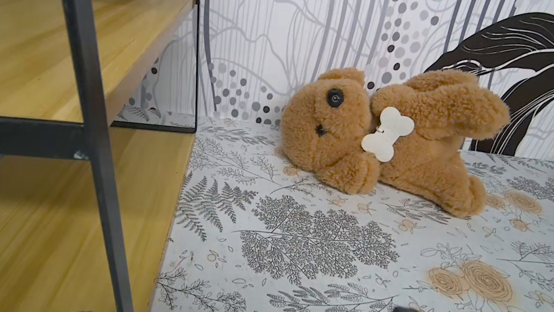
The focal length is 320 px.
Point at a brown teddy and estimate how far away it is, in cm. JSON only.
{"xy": [331, 114], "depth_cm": 33.9}
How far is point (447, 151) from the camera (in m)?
0.363
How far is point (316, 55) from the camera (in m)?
0.469
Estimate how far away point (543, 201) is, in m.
0.398
